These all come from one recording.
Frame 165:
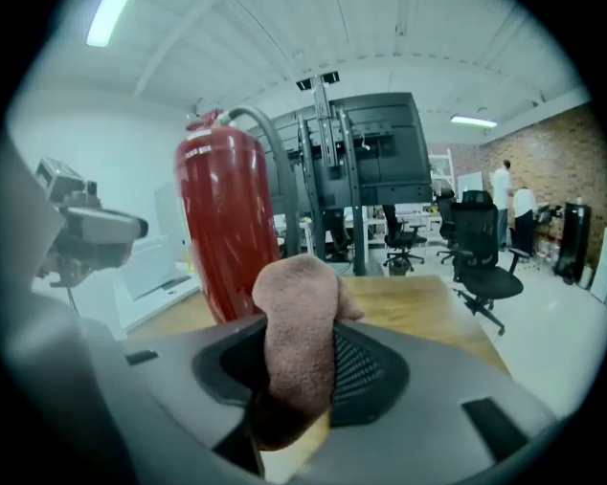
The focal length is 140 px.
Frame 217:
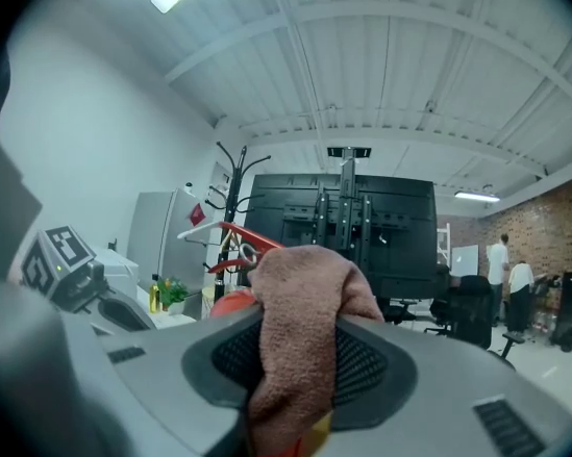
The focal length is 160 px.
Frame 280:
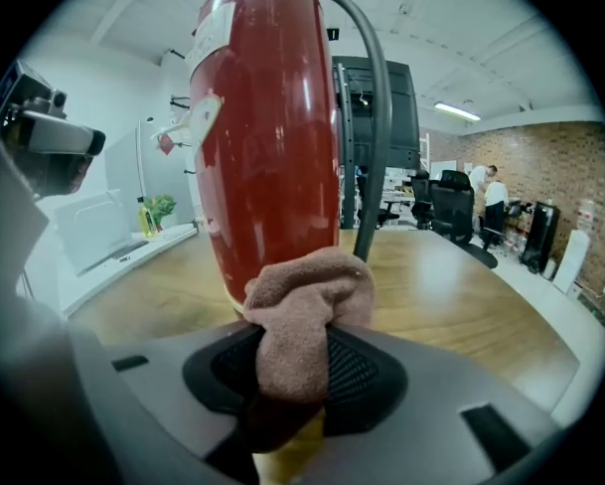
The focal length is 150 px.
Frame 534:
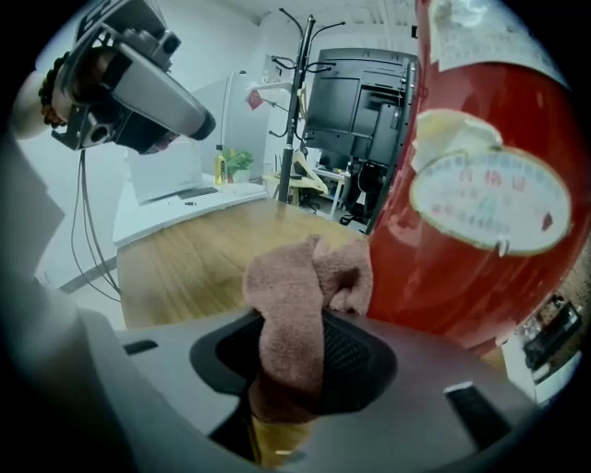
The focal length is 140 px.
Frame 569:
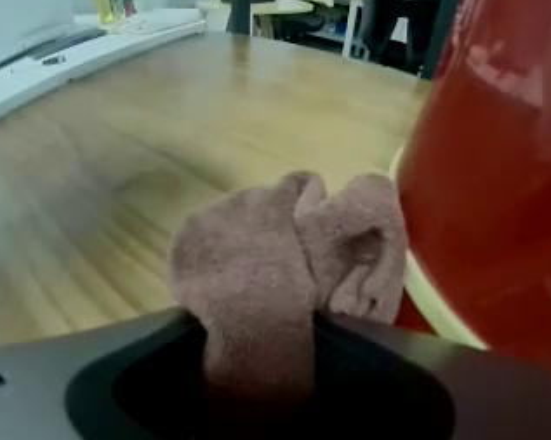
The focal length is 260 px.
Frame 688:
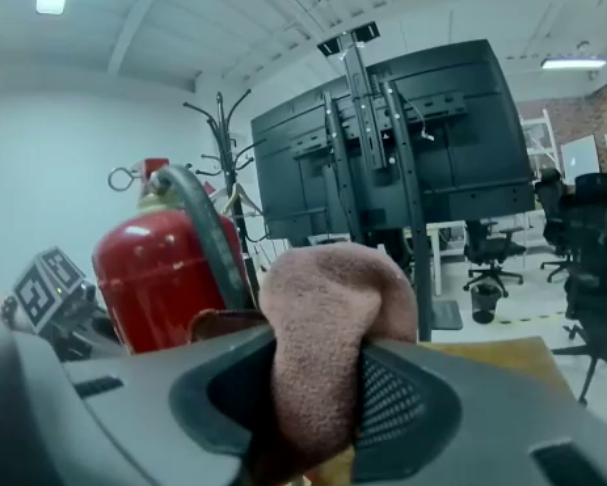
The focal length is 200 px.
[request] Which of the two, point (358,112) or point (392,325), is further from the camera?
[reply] point (358,112)
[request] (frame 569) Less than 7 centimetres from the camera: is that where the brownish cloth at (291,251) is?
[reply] No.
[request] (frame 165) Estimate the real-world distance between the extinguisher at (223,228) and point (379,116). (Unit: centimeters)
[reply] 96.2
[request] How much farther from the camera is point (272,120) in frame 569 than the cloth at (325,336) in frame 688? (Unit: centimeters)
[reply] 15.8
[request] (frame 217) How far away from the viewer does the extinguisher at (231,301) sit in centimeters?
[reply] 14.8
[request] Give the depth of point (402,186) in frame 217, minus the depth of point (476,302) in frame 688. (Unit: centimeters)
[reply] -48.6
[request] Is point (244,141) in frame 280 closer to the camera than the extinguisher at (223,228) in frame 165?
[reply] Yes.
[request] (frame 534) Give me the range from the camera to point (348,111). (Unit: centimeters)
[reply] 55.9
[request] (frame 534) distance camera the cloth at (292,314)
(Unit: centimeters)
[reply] 8.4
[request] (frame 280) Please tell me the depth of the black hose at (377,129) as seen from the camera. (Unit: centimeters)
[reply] 9.3
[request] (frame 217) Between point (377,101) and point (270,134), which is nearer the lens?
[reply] point (377,101)
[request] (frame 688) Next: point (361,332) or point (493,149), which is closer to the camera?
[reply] point (361,332)
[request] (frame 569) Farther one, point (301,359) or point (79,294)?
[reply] point (79,294)
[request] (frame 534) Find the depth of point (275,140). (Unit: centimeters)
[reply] 168.9
